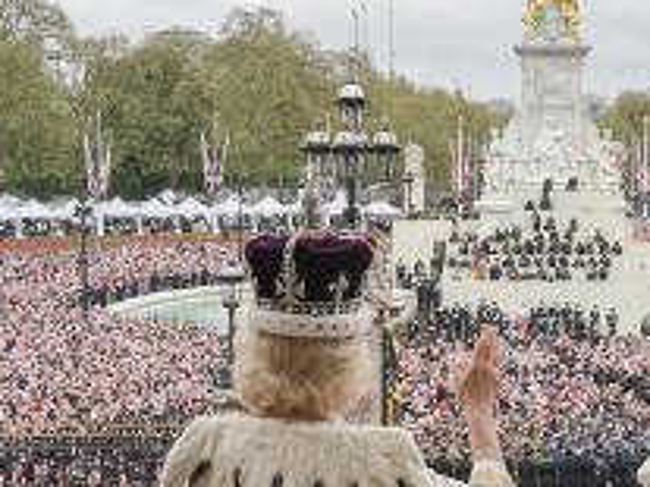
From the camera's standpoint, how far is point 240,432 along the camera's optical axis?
9.83 ft

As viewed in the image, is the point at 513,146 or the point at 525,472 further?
the point at 513,146

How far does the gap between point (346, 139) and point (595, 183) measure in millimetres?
24983

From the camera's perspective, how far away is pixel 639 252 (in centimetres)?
3797

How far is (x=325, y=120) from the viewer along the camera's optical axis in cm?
7947

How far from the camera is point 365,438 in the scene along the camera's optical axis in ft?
9.75

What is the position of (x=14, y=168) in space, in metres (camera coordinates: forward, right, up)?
(78.14, -14.13, 3.44)

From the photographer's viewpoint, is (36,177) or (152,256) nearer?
(152,256)

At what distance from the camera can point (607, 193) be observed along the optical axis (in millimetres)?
45251

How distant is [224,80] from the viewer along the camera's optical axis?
8097 cm

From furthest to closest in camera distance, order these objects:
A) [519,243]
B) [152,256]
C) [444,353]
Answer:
1. [152,256]
2. [519,243]
3. [444,353]

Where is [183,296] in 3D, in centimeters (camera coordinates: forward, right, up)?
(4312, -358, -138)

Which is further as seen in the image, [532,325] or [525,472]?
[532,325]

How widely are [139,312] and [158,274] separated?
7.40 meters

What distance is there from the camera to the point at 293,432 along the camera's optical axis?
2971 mm

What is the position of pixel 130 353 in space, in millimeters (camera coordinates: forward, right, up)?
(28935, -3310, -1896)

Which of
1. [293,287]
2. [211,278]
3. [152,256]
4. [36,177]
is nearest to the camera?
[293,287]

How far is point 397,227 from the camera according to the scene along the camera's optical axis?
45.1 m

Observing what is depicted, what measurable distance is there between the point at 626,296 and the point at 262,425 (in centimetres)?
3453

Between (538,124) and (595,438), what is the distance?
32.6 meters

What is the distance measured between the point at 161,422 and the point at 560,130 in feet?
103

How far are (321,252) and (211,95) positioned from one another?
3017 inches

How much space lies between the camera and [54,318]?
1399 inches
